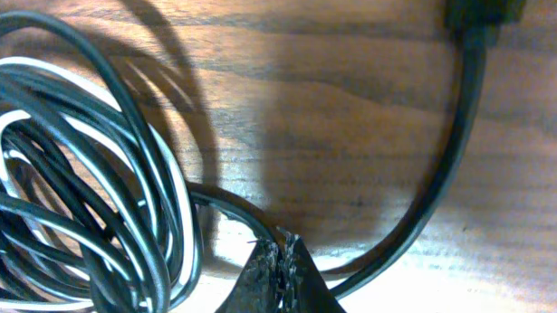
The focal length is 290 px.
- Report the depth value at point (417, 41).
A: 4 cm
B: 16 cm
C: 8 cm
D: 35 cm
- C: 8 cm
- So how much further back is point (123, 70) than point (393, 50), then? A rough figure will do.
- 2 cm
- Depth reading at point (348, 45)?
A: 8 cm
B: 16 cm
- A: 8 cm
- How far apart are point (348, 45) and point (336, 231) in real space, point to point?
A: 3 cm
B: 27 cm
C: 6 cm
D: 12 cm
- C: 6 cm
